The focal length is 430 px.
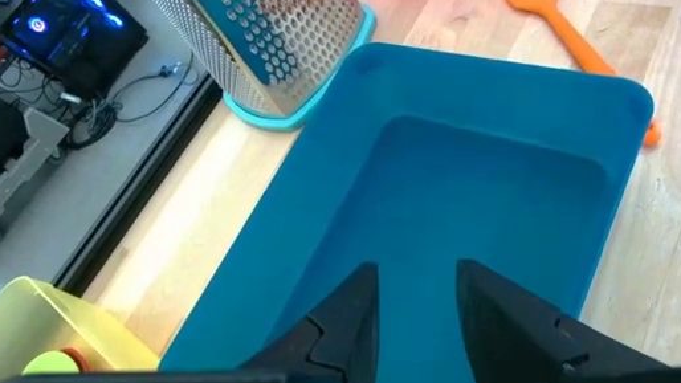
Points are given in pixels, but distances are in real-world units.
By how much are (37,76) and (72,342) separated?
234.1cm

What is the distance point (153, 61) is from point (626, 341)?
7.994 feet

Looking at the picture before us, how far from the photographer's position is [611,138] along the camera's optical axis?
0.243 meters

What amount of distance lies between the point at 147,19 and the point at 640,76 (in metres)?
2.690

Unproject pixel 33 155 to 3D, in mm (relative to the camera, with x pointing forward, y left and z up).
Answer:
(2089, 1415, 164)

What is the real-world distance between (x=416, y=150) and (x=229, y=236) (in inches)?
6.59

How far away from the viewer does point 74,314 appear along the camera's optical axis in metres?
0.314

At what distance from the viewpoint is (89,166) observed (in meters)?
2.046

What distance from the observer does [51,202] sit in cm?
203.6

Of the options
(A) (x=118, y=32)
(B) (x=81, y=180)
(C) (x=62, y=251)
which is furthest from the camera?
(A) (x=118, y=32)

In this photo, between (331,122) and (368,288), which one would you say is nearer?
(368,288)

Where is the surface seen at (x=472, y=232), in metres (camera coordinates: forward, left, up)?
(0.276, -0.087, -0.027)

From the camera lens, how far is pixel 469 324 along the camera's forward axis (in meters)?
0.091

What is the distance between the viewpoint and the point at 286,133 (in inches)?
15.27

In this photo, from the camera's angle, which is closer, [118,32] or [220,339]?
[220,339]

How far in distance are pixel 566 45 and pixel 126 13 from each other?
100.04 inches

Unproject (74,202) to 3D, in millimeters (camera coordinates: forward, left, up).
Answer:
(1962, 1159, -48)

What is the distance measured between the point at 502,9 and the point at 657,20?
0.114 meters

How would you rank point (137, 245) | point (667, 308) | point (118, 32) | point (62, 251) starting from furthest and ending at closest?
point (118, 32)
point (62, 251)
point (137, 245)
point (667, 308)

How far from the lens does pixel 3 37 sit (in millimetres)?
1995

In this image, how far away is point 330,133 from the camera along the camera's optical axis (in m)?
0.298

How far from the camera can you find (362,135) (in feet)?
1.069

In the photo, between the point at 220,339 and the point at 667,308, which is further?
the point at 220,339
